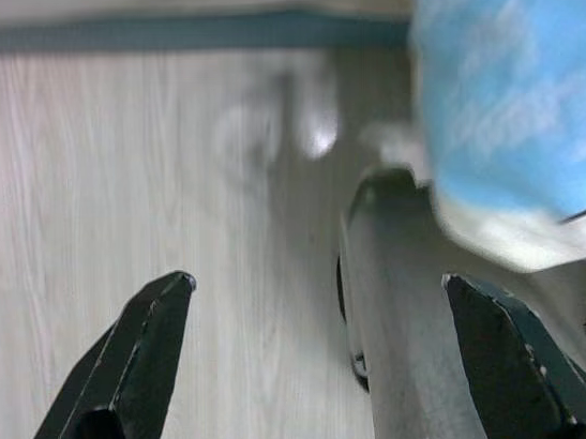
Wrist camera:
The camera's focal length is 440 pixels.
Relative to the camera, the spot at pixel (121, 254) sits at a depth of 54 centimeters.
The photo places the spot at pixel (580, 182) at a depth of 10 centimeters.
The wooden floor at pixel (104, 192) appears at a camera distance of 52 centimeters.
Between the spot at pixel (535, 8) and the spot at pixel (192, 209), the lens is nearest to the spot at pixel (535, 8).
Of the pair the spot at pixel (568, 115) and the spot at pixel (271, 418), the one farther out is the spot at pixel (271, 418).
